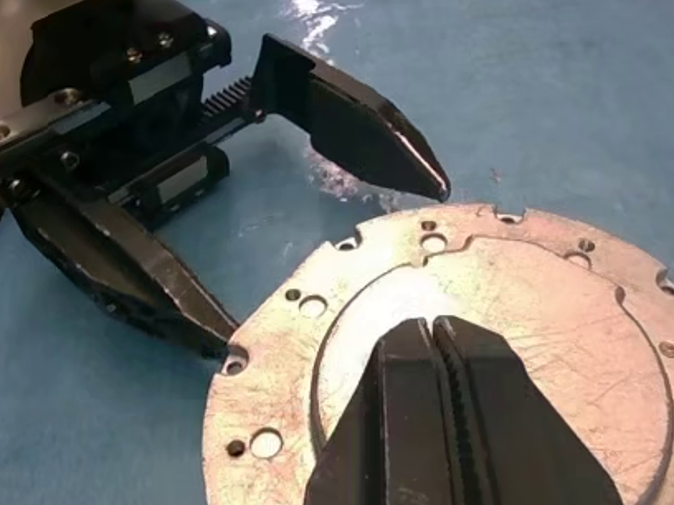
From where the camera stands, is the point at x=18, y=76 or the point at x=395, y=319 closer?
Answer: The point at x=395, y=319
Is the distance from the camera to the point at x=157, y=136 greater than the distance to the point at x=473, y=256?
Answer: Yes
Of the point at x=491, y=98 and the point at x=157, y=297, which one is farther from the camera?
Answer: The point at x=491, y=98
